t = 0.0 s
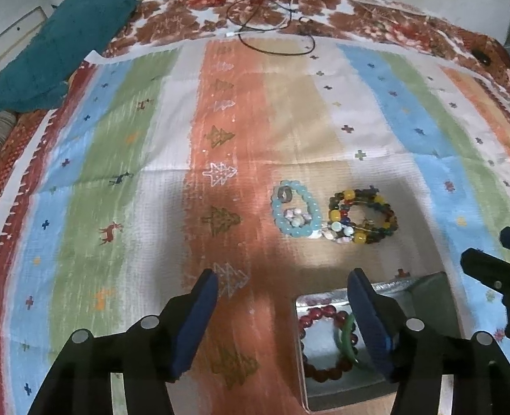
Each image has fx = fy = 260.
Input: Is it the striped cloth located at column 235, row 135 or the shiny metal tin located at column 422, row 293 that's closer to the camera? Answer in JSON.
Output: {"answer": "shiny metal tin"}
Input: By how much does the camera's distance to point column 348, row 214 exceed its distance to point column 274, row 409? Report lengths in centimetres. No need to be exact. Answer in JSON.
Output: {"answer_cm": 11}
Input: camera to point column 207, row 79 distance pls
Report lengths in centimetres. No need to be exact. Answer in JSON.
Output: {"answer_cm": 42}
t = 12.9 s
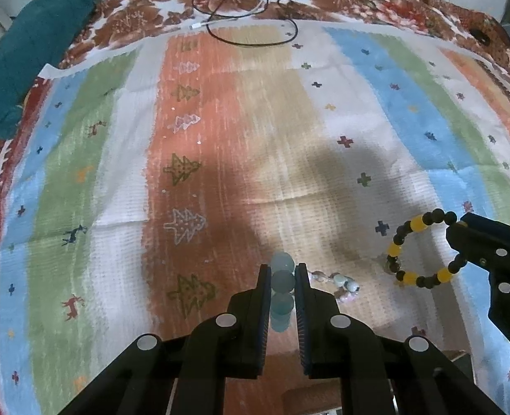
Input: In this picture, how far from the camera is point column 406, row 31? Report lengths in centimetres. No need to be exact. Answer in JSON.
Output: {"answer_cm": 47}
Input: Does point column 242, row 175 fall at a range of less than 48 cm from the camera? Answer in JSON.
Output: {"answer": true}
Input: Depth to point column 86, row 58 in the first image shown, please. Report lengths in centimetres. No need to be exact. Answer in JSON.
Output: {"answer_cm": 47}
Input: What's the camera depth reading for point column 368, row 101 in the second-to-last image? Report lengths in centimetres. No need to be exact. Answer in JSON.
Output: {"answer_cm": 39}
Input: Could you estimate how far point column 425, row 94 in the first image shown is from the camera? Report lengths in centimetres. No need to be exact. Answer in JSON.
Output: {"answer_cm": 43}
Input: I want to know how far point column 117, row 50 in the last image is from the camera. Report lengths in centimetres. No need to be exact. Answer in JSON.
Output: {"answer_cm": 42}
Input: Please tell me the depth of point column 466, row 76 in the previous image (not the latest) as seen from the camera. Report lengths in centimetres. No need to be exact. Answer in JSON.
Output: {"answer_cm": 52}
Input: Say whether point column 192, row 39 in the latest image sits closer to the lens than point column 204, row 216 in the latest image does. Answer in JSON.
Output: {"answer": false}
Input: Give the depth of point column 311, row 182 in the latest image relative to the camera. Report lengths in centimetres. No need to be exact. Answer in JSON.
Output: {"answer_cm": 26}
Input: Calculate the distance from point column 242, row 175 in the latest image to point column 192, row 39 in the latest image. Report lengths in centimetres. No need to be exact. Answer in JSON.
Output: {"answer_cm": 34}
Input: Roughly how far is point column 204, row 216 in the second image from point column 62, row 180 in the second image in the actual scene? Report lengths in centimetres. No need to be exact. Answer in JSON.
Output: {"answer_cm": 21}
